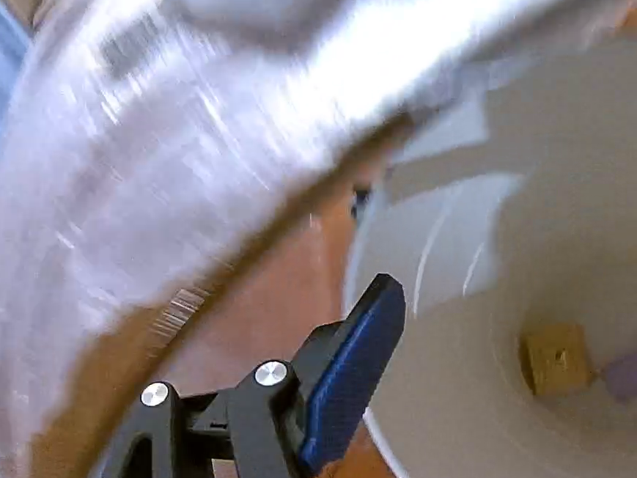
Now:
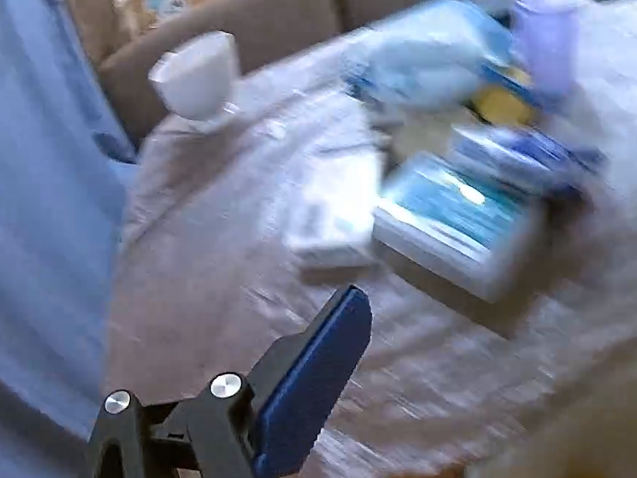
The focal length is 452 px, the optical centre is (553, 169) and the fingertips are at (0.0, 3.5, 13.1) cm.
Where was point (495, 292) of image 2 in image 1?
[286, 5]
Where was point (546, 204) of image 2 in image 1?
out of view
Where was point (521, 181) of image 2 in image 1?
out of view
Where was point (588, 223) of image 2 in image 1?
out of view
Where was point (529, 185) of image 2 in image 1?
out of view
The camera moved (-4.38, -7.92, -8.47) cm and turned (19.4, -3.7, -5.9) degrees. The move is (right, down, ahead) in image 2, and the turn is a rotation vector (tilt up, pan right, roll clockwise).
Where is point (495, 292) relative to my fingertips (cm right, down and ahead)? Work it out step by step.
In image 1: (286, 5)
Lens distortion: too large to triangulate
Depth ≈ 22.5 cm
Right of the camera ≈ -3.0 cm
Down from the camera ≈ 6.3 cm
From the fingertips = (right, down, depth) − fingertips = (-3.0, 6.3, 22.5) − (0.0, 3.5, 13.1) = (-3.0, 2.8, 9.4) cm
Would closing now pinch that exact spot? no
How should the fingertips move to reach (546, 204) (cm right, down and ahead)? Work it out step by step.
In image 1: out of view, so can't triangulate
Depth ≈ 26.5 cm
Right of the camera = (x − centre x) × depth ÷ focal length = (546 − 553) × 26.5 ÷ 452 = -0.4 cm
Down from the camera = (y − centre y) × depth ÷ focal length = (204 − 169) × 26.5 ÷ 452 = 2.1 cm
From the fingertips = (right, down, depth) − fingertips = (-0.4, 2.1, 26.5) − (0.0, 3.5, 13.1) = (-0.4, -1.4, 13.4) cm
Would closing now pinch that exact spot? no
